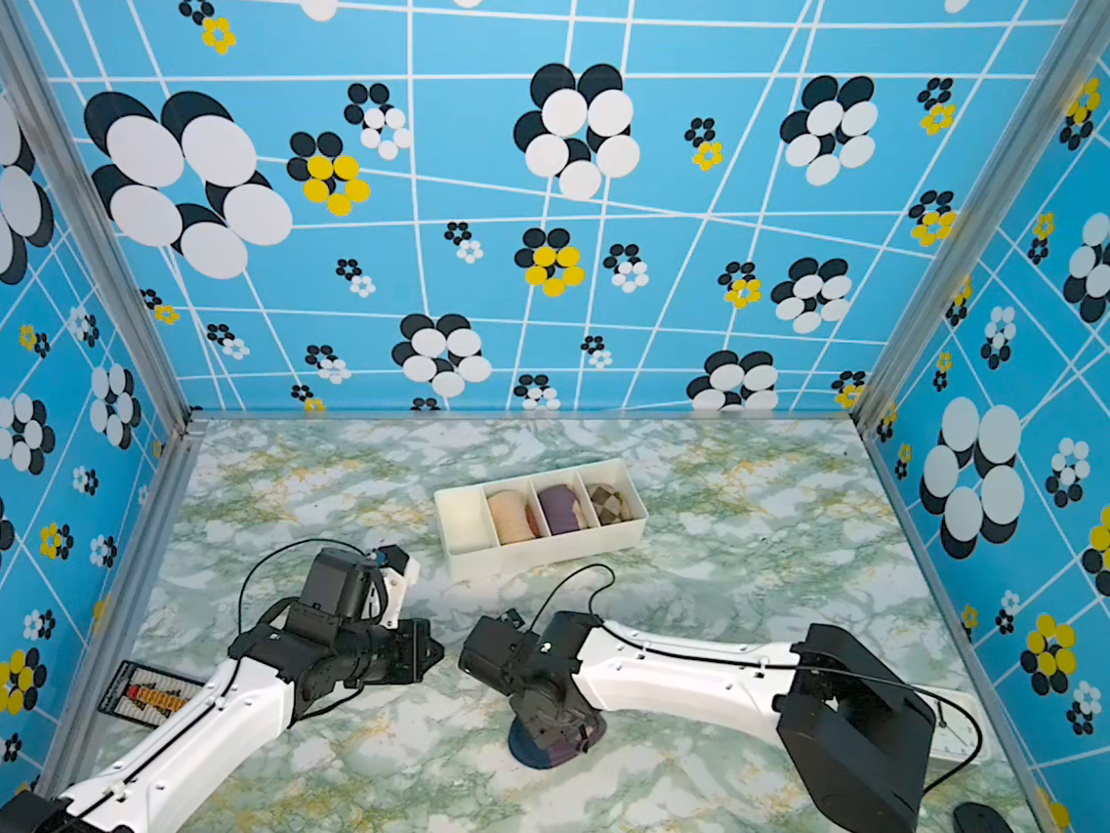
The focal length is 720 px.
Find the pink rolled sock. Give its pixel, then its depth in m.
(513, 522), 1.017 m
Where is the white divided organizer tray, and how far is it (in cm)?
(505, 516), 102.2 cm
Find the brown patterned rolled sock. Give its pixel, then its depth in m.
(606, 500), 1.049 m
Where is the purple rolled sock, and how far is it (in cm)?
(557, 501), 104.8 cm
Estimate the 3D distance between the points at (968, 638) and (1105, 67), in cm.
70.8
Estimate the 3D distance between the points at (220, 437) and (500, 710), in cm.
65.5
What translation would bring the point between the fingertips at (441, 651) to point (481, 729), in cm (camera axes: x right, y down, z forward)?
4.7, 10.9, 5.0
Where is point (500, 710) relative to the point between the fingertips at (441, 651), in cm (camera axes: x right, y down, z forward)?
7.1, 8.9, 6.3
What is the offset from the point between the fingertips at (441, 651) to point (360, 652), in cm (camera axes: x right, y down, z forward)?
-7.3, -3.1, -13.2
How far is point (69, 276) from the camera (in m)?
0.951
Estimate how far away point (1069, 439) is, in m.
0.843
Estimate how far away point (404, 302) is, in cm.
110.1
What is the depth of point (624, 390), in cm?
124.3
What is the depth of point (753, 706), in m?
0.500
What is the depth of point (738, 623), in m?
0.981
